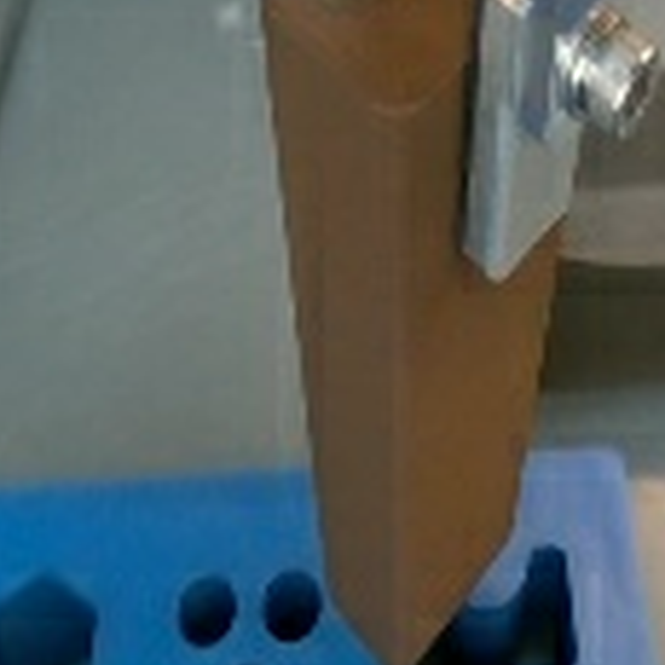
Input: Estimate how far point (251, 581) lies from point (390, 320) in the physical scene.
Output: 151 mm
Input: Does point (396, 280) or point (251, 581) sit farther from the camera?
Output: Point (251, 581)
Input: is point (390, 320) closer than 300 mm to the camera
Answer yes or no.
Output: Yes
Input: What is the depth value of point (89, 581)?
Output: 290 mm
